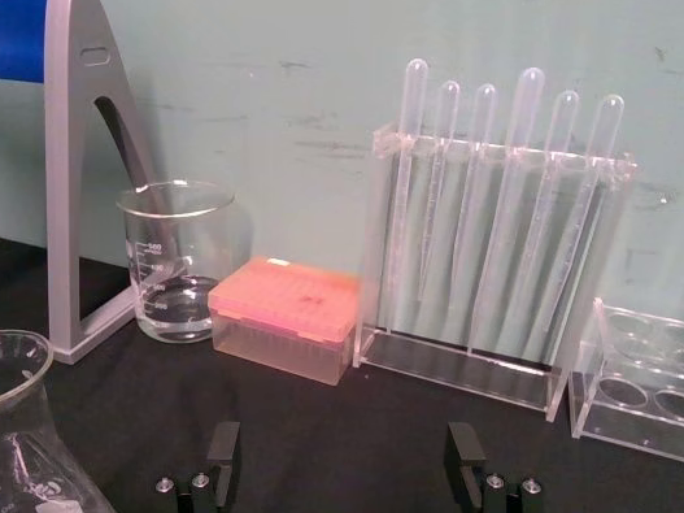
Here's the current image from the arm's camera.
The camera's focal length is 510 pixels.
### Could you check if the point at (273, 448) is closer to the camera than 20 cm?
No

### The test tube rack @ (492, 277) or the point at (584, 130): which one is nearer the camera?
The point at (584, 130)

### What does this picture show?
A robot gripper faces a dark lab bench with glassware, a small plastic box, and a clear rack of plastic pipettes against a pale wall.

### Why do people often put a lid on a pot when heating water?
A lid traps heat and steam, so the water boils faster.

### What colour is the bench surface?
The bench surface is black.

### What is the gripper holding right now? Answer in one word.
Nothing

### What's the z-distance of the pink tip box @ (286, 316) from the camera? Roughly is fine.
Roughly 38 cm

